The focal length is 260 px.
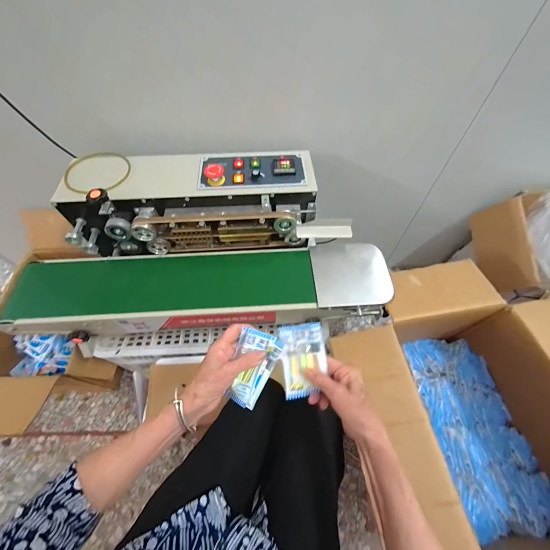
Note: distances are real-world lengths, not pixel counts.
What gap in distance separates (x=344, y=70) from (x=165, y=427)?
2.646 ft

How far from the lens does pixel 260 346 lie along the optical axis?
392mm

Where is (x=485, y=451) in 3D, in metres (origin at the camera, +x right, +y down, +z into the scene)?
(0.449, 0.376, 0.558)

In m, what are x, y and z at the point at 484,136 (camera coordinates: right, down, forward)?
(0.501, -0.332, 0.628)

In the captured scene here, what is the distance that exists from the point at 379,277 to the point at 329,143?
407 millimetres

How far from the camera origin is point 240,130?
645 millimetres

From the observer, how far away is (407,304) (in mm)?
541

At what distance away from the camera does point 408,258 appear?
1.025 metres

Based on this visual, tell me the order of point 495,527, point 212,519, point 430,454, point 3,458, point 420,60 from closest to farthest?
point 212,519, point 430,454, point 495,527, point 420,60, point 3,458

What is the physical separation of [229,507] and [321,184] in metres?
0.757

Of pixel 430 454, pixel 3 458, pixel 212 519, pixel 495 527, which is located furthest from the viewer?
pixel 3 458

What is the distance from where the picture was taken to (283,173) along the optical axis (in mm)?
566

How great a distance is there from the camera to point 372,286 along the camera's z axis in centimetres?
55.4

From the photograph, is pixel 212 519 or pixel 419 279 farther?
pixel 419 279

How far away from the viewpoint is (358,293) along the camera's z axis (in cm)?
54.6

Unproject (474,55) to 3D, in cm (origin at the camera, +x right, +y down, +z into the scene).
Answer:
(42.2, -46.4, 55.5)

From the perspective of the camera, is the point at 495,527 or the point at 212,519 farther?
the point at 495,527

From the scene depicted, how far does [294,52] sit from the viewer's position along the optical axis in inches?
23.18

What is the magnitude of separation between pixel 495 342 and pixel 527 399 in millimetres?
123

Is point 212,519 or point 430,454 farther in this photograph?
point 430,454

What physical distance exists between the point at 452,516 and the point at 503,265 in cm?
60.2

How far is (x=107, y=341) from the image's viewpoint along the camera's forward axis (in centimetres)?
65.5

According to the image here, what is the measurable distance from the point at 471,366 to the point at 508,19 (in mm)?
720
